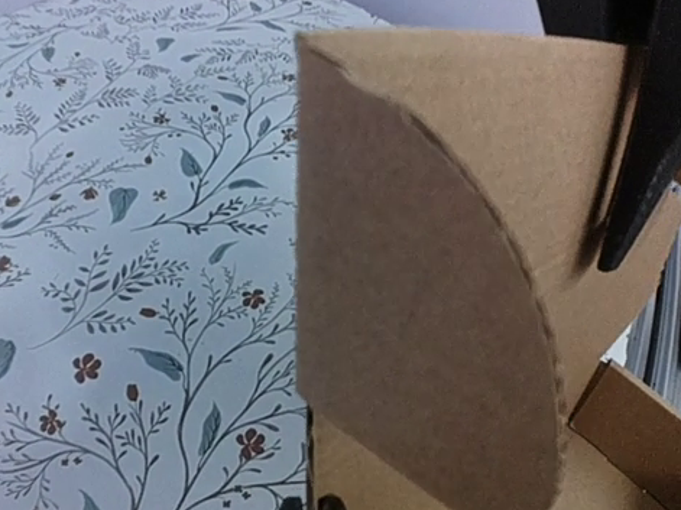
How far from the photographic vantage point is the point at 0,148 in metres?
0.308

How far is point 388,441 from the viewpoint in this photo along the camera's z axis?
7.1 cm

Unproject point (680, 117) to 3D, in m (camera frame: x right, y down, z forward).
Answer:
(0.076, -0.030, 0.089)

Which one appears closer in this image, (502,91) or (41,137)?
(502,91)

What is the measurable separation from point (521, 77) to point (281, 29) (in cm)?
51.0

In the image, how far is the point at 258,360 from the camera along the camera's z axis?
0.865ft

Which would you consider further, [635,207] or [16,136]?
[16,136]

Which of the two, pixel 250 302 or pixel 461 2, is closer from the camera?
pixel 250 302

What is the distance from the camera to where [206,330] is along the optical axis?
10.50 inches

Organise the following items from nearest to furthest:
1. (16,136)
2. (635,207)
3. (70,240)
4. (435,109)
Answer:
(435,109)
(635,207)
(70,240)
(16,136)

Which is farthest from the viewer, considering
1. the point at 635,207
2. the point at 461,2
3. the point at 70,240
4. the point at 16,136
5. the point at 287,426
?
the point at 461,2

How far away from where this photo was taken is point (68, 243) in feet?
0.904

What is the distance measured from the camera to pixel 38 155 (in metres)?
0.314

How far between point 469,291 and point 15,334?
266 mm

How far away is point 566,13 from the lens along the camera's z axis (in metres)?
0.102

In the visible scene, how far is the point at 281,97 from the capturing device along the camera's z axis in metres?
0.424

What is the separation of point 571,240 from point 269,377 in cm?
19.0

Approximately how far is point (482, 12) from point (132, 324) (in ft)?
1.880

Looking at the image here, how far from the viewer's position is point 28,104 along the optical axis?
0.344 meters

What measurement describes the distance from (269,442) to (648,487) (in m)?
0.199

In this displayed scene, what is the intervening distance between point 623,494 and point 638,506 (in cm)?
1.1

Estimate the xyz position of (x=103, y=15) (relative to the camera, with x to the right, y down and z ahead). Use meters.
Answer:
(-0.260, -0.270, 0.460)

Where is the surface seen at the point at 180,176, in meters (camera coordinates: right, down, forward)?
(-0.113, -0.056, 0.334)
